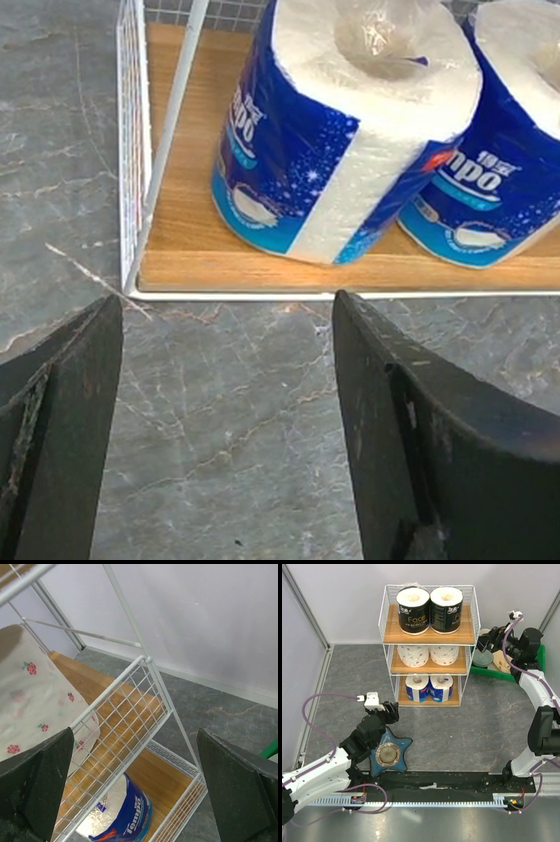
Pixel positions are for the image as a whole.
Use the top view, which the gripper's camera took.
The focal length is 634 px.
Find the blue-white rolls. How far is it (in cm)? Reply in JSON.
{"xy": [347, 109], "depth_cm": 25.0}
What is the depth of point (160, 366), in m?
0.311
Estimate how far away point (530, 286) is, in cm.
38.5
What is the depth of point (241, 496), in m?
0.289
